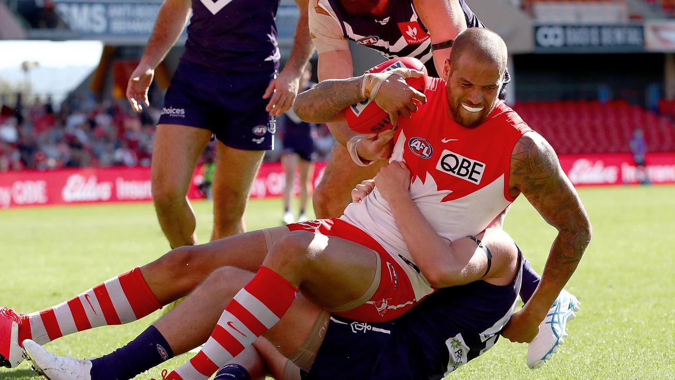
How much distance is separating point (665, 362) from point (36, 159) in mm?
38098

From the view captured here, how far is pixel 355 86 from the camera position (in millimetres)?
6746

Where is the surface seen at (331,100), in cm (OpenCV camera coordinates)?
(-2, -39, 691)

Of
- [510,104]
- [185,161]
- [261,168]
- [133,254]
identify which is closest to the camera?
[185,161]

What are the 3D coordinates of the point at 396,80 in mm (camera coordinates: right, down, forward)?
(240, -442, 6469)

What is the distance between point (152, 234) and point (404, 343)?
1579cm

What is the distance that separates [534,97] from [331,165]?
55.8 meters

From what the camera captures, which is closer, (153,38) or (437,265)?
(437,265)

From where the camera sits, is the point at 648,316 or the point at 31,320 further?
the point at 648,316

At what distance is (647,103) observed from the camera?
219 feet

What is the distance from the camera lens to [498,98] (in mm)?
6770

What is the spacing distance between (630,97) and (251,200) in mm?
31445

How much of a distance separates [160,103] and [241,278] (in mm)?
51169

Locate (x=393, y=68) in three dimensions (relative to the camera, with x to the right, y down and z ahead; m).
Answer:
(0.23, -0.51, 6.69)

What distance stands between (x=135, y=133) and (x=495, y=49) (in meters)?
44.8

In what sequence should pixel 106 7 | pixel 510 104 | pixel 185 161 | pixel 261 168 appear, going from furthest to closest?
1. pixel 510 104
2. pixel 106 7
3. pixel 261 168
4. pixel 185 161

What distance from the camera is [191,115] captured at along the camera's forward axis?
32.4 ft

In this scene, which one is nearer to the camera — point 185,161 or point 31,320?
point 31,320

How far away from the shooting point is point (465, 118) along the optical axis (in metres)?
6.34

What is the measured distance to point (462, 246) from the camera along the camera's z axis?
6191mm

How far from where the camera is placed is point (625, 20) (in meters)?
62.8

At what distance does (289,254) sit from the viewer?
5.71 m

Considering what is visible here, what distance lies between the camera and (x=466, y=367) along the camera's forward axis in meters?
7.71
